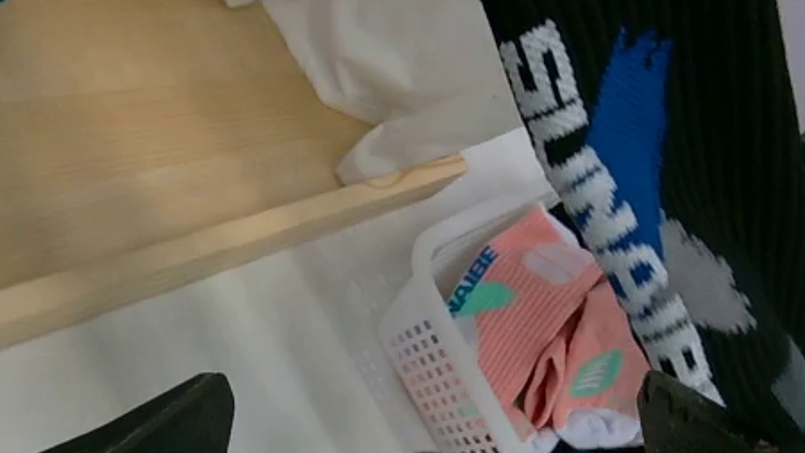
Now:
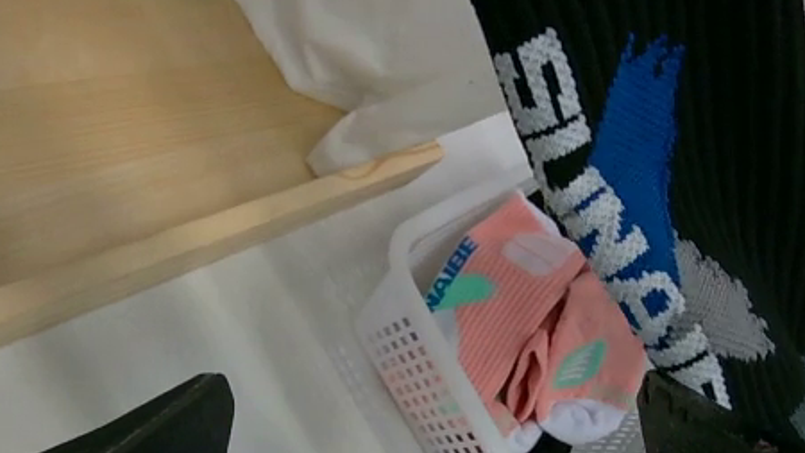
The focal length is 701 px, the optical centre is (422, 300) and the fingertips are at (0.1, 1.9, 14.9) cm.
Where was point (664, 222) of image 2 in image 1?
[653, 202]
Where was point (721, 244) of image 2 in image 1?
[708, 226]
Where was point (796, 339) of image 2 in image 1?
[783, 319]
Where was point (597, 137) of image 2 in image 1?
[593, 120]
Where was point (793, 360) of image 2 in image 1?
[775, 336]
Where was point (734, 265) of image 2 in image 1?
[719, 245]
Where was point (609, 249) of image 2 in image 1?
[601, 223]
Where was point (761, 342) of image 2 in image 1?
[742, 317]
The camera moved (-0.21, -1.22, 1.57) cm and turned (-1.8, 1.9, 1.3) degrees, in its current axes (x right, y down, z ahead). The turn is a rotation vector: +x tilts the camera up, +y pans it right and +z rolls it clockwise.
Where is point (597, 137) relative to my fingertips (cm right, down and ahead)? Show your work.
Match in image 1: (593, 120)
Lens distortion: small
Without the rotation = (593, 120) rotated by (1.8, -1.9, -1.3) degrees = (566, 94)
Disparity in y = 94 - 137 = -43 px
Pixels from centre = 94 - 300 = -206 px
Depth = (focal length * move down - pixels from centre * move ahead) / disparity = (701 * (-1.22) - (-206) * 1.57) / (-43) = (-855.22 - (-323.42)) / (-43) = -531.8 / (-43) = 12.4 cm
Right of the camera = (x - centre x) * depth / focal length = (597 - 422) * 12.4 / 701 = 3.1 cm
Down from the camera = (y - centre y) * depth / focal length = (137 - 300) * 12.4 / 701 = -2.9 cm
From the fingertips = (right, down, depth) - fingertips = (3.1, -2.9, 12.4) - (0.1, 1.9, 14.9) = (3.0, -4.8, -2.5) cm
Between the fingers? no
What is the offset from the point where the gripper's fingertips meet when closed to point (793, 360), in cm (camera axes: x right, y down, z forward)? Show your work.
Match in image 1: (775, 336)
Lens distortion: small
Without the rotation = (775, 336) rotated by (1.8, -1.9, -1.3) degrees = (746, 306)
Disparity in y = 306 - 360 = -54 px
Pixels from centre = 306 - 300 = 6 px
Depth = (focal length * move down - pixels from centre * move ahead) / disparity = (701 * (-1.22) - 6 * 1.57) / (-54) = (-855.22 - 9.42) / (-54) = -864.64 / (-54) = 16.0 cm
Right of the camera = (x - centre x) * depth / focal length = (793 - 422) * 16.0 / 701 = 8.5 cm
Down from the camera = (y - centre y) * depth / focal length = (360 - 300) * 16.0 / 701 = 1.4 cm
From the fingertips = (right, down, depth) - fingertips = (8.5, 1.4, 16.0) - (0.1, 1.9, 14.9) = (8.4, -0.5, 1.1) cm
Between the fingers? no
